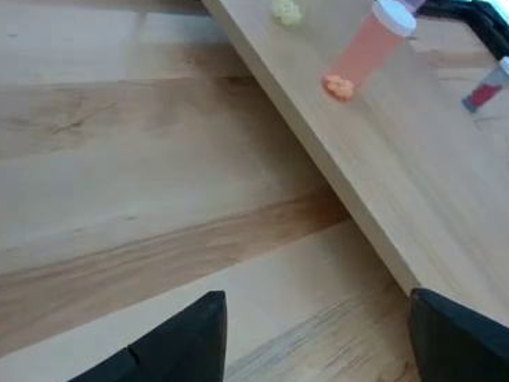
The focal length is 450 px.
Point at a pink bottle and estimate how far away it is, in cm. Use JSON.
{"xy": [387, 26], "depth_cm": 25.1}
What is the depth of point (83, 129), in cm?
23.9
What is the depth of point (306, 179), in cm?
30.8
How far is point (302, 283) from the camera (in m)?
0.26
